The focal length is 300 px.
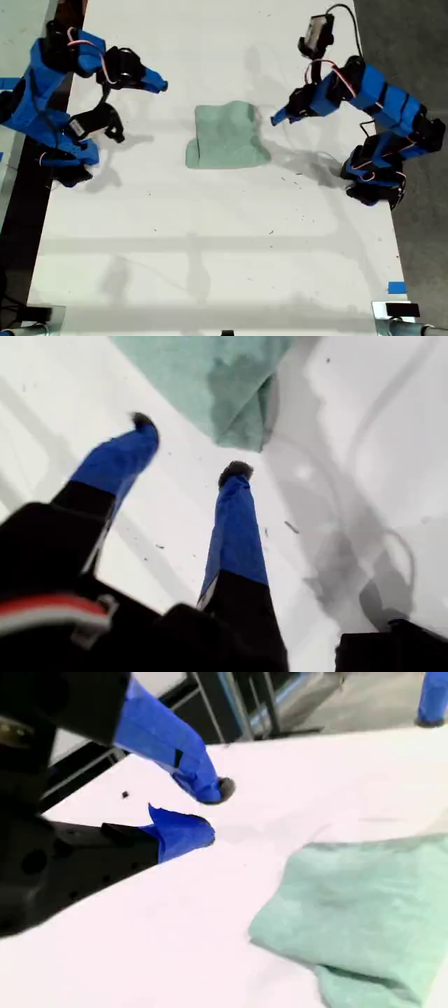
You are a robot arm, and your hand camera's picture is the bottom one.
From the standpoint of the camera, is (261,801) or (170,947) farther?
(261,801)

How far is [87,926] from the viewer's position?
1.270 ft

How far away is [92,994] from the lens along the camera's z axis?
1.000ft

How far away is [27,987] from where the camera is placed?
357 mm

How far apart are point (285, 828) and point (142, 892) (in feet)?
0.66

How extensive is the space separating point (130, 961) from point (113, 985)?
25 millimetres

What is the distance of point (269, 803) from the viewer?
1.303ft

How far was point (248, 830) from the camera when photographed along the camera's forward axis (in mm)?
376

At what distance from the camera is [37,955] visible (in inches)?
15.42

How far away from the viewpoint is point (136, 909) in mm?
368

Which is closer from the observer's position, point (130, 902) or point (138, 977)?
point (138, 977)

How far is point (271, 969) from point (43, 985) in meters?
0.28

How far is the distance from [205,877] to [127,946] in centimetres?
11.4

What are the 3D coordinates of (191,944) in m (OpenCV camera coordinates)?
(-0.046, 0.117, 0.292)

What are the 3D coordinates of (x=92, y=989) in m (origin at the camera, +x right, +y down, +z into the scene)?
(-0.147, 0.172, 0.309)

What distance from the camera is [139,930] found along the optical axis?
0.34 metres

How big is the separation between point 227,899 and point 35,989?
9.82 inches

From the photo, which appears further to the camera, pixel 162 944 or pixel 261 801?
pixel 261 801

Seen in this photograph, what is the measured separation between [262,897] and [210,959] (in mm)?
76

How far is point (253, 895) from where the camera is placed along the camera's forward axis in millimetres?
298

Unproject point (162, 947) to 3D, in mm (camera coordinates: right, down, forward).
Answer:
(-77, 126, 306)
